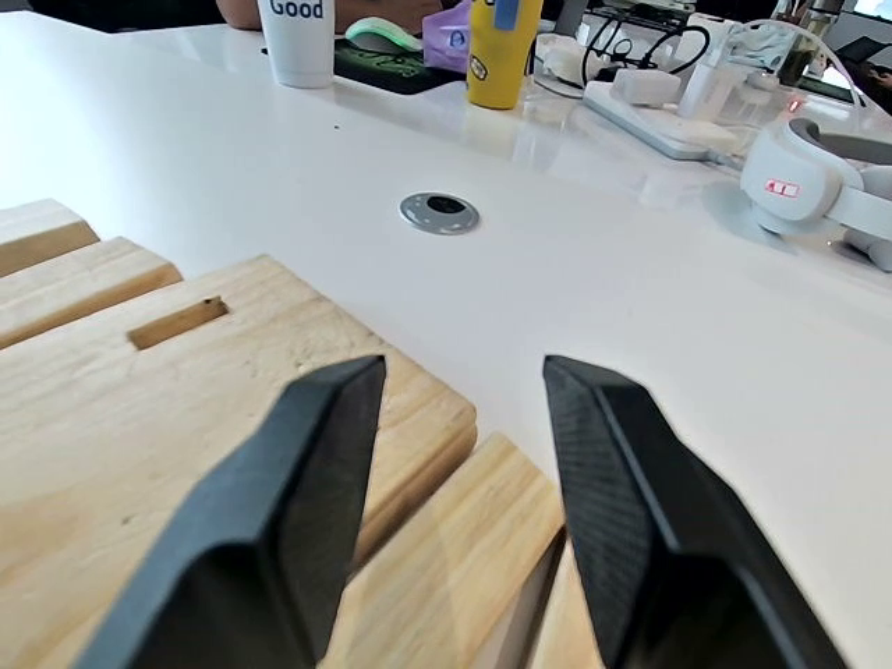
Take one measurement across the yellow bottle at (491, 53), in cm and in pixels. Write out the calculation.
Physical size ≈ 6.8 cm
Edge pixels: (469, 52), (527, 55)
Size in the image = sqrt((527 - 469)^2 + (55 - 52)^2) = 58 px
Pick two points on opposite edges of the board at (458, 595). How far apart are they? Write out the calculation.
Physical size ≈ 3.4 cm
Edge pixels: (396, 535), (493, 629)
Size in the image = sqrt((493 - 396)^2 + (629 - 535)^2) = 135 px
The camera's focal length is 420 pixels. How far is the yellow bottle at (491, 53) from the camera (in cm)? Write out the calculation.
Distance from the camera = focal length * physical size / size in the image = 420 * 6.8 / 58 = 49.2 cm
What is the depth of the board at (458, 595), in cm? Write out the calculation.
Distance from the camera = focal length * physical size / size in the image = 420 * 3.4 / 135 = 10.6 cm
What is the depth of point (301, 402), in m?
0.07
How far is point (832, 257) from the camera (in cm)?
34.7
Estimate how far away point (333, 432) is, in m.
0.07
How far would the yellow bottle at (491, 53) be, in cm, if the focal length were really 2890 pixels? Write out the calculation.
Distance from the camera = focal length * physical size / size in the image = 2890 * 6.8 / 58 = 338.8 cm
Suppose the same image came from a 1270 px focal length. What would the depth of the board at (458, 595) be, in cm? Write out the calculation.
Distance from the camera = focal length * physical size / size in the image = 1270 * 3.4 / 135 = 32.0 cm
